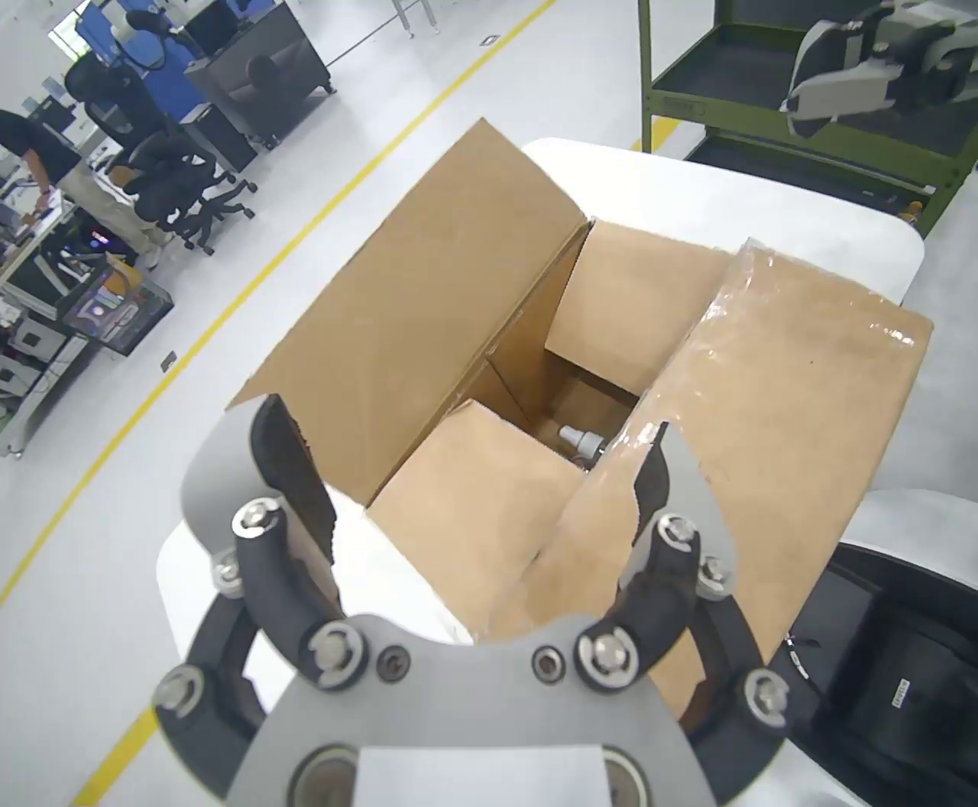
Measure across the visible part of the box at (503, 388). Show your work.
True size ≈ 36.0 cm
Edge pixels: (311, 305), (840, 535)
Size in the image = √((840 - 311)² + (535 - 305)²) = 577 px
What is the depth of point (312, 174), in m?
2.373
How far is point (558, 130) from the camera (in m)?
1.667
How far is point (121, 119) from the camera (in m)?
2.095
